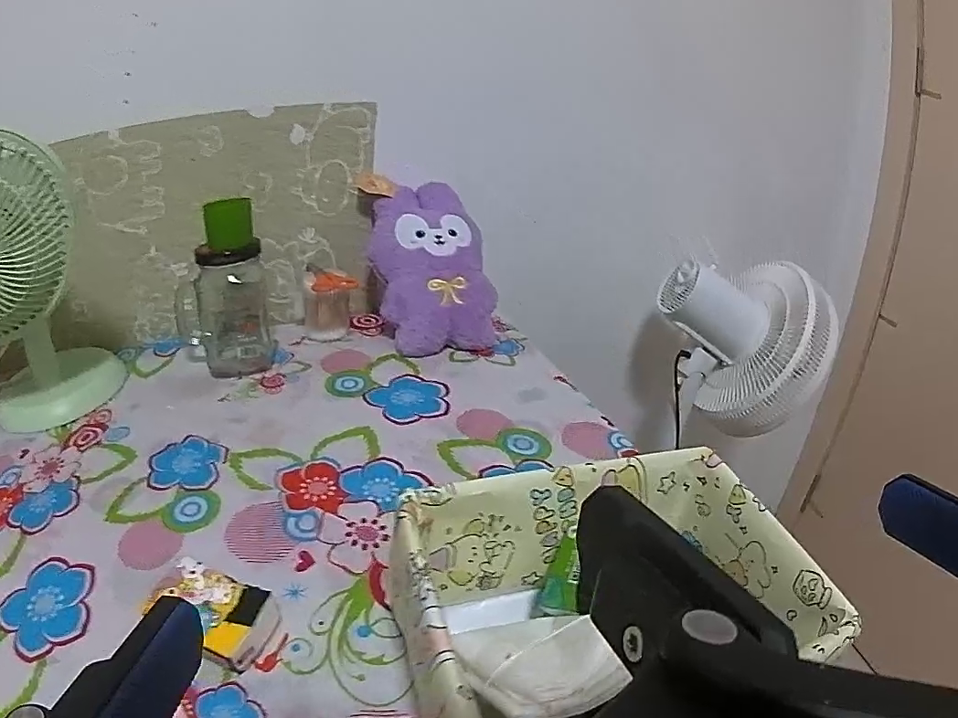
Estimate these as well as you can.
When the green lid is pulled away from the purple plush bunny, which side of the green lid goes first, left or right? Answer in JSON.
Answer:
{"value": "left"}
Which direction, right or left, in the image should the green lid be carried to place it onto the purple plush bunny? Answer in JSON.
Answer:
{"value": "right"}
